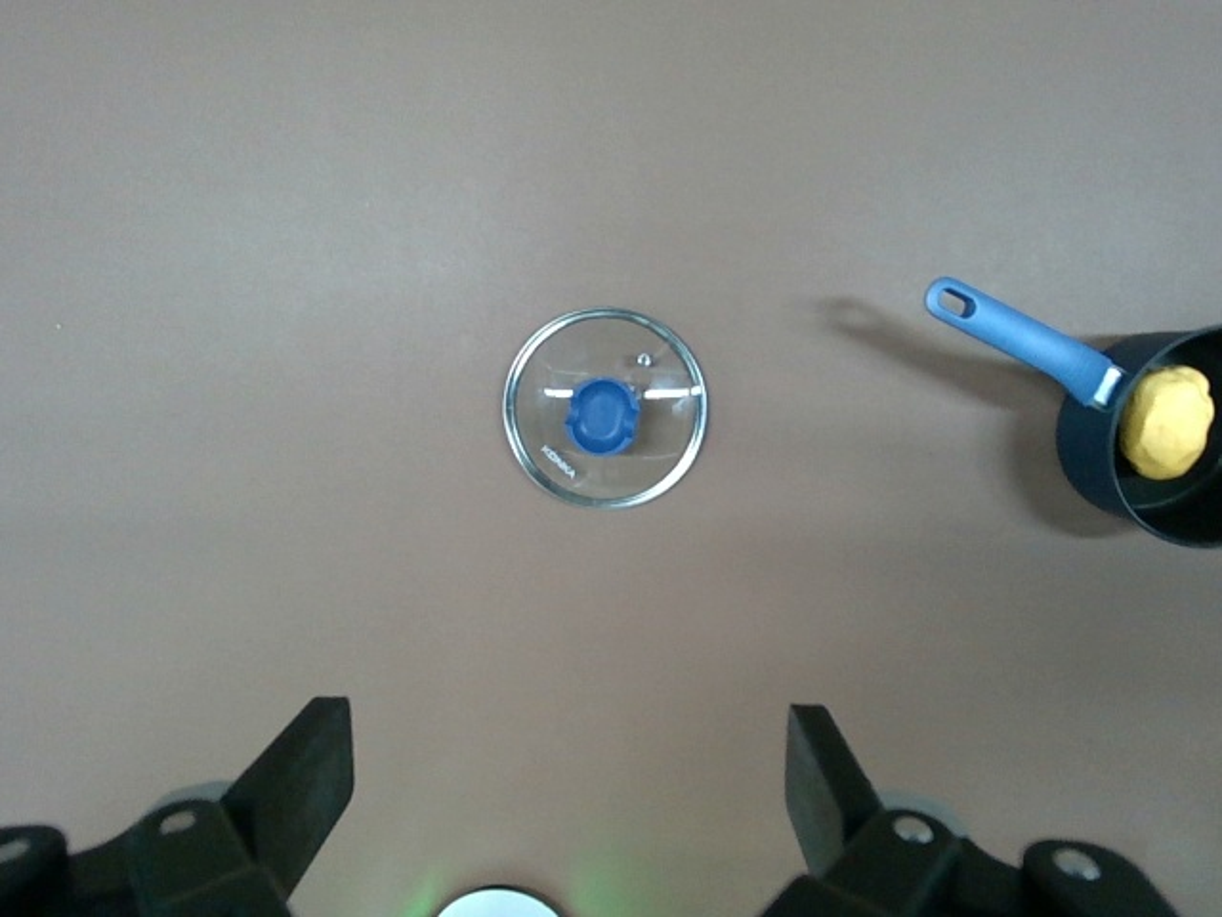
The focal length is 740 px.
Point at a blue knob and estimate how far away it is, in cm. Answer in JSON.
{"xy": [604, 409], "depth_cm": 58.2}
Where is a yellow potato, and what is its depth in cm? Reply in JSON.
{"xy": [1169, 411], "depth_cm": 56.0}
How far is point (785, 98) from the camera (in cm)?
59.3
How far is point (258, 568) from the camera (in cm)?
66.7
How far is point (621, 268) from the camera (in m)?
0.618
